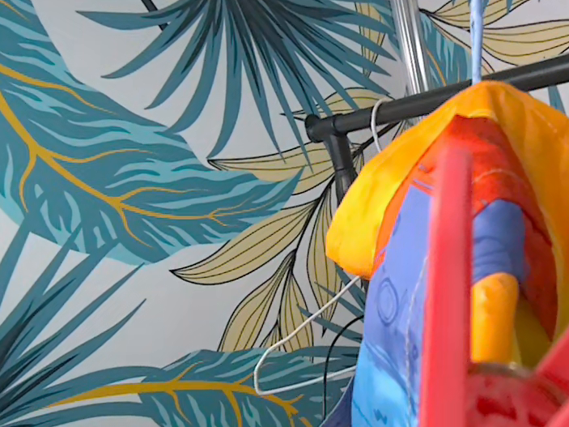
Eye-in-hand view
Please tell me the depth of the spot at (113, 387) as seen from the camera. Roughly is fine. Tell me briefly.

Maybe 80 centimetres.

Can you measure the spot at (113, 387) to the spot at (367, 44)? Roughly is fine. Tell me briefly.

Around 61 centimetres, point to point.

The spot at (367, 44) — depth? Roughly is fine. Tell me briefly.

I'd estimate 94 centimetres.

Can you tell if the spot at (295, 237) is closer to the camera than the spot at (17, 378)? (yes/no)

No.

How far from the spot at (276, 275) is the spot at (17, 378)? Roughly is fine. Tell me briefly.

It comes to 34 centimetres.

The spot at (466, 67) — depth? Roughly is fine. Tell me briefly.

88 centimetres.

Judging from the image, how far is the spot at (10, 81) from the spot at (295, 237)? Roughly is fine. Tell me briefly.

38 centimetres or so.

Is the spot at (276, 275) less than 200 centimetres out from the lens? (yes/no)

Yes.

